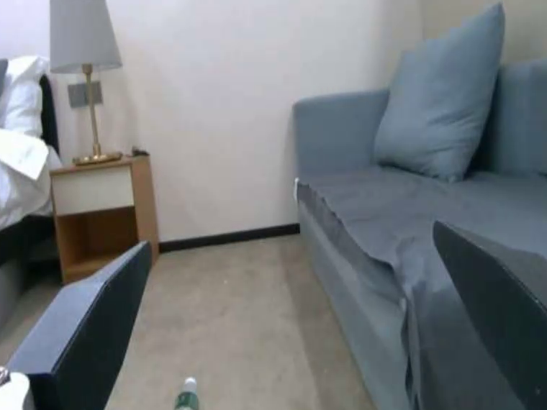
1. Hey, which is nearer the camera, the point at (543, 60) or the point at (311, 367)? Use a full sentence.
Of the point at (543, 60) and the point at (311, 367), the camera is closer to the point at (311, 367).
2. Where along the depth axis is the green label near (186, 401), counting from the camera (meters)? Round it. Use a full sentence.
The range from the camera to the green label near (186, 401) is 0.8 m.
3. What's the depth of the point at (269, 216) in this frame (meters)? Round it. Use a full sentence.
The distance between the camera and the point at (269, 216) comes out to 2.1 m.
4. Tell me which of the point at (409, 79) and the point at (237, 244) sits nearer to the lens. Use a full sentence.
Of the point at (409, 79) and the point at (237, 244), the one in front from the camera's view is the point at (409, 79).
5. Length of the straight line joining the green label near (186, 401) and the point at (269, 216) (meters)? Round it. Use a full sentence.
A string stretched from the green label near (186, 401) to the point at (269, 216) would measure 1.3 m.
